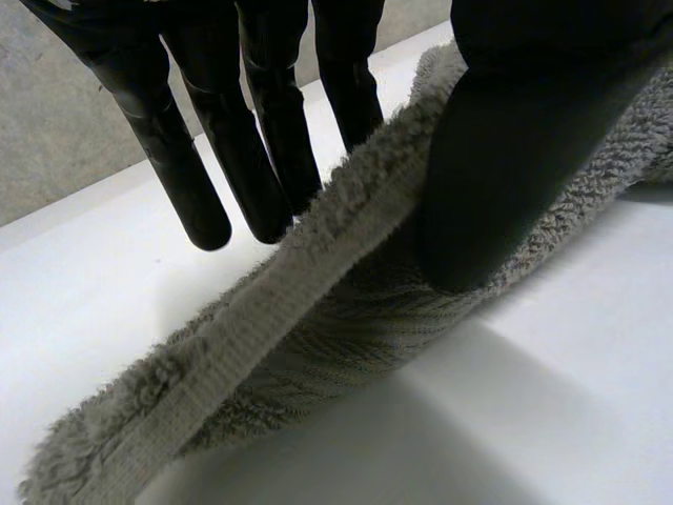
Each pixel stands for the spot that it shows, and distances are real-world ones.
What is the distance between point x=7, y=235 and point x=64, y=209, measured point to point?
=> The distance is about 62mm.
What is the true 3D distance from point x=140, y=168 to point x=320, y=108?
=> Roughly 244mm.
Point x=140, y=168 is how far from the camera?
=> Estimated at 525mm.
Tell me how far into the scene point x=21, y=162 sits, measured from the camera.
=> Around 502mm.
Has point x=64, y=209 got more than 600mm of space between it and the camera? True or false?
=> False
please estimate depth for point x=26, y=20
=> Somewhere near 462mm.
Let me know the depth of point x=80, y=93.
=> Estimated at 508mm.
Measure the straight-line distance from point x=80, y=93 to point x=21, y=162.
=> Straight line: 112mm.
